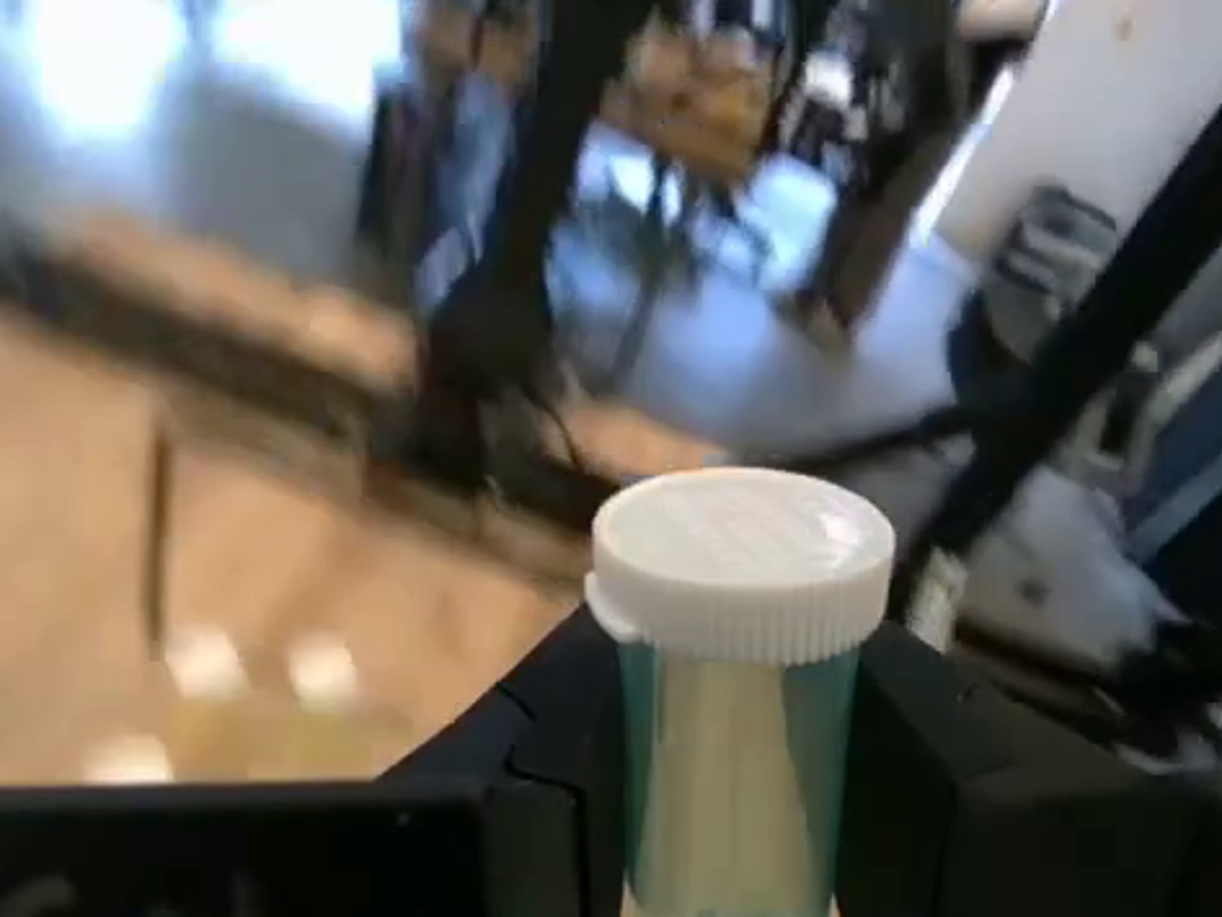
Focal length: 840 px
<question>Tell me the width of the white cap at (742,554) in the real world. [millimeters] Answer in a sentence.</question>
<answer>The width of the white cap at (742,554) is 26 mm.</answer>
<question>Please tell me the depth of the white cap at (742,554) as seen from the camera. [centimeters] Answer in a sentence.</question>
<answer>The white cap at (742,554) appears at a camera distance of 7.4 cm.</answer>
